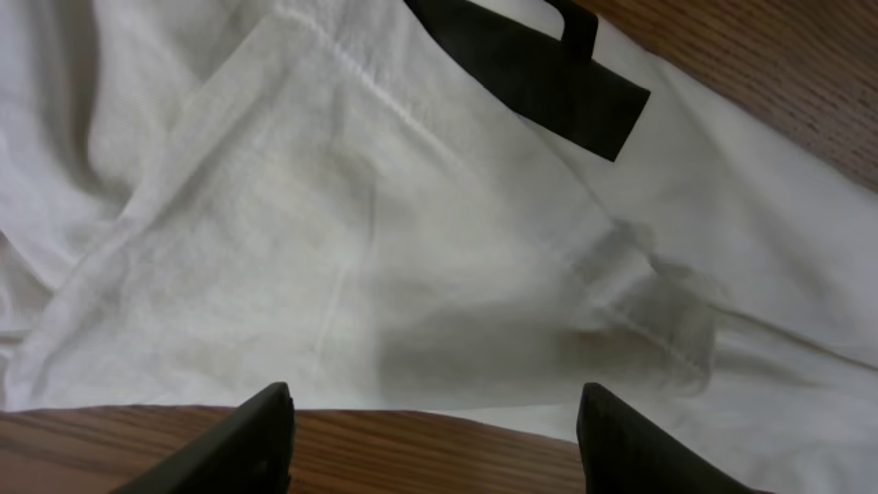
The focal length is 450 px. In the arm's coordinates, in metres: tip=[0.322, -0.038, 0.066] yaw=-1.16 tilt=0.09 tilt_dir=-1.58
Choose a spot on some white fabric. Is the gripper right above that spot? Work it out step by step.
White fabric: pixel (294, 218)
Spot straight below the gripper: (420, 238)
Error right in the image ≈ -0.045 m
Error up in the image ≈ 0.009 m
Image right, in the arm's axes = (cos(yaw), sin(yaw)) = (cos(-1.16), sin(-1.16)) = (0.399, -0.917)
Image up, in the arm's axes = (-sin(yaw), cos(yaw)) = (0.917, 0.399)
Move = error right · image right + error up · image up = -0.045 · (0.399, -0.917) + 0.009 · (0.917, 0.399) = (-0.010, 0.045) m
Target = tip + move = (0.322, -0.038) + (-0.010, 0.045) = (0.312, 0.007) m
Length of the move = √((-0.010)² + 0.045²) = 0.046 m
Lined up (within 0.02 m)? 0.046 ≥ 0.02, so no
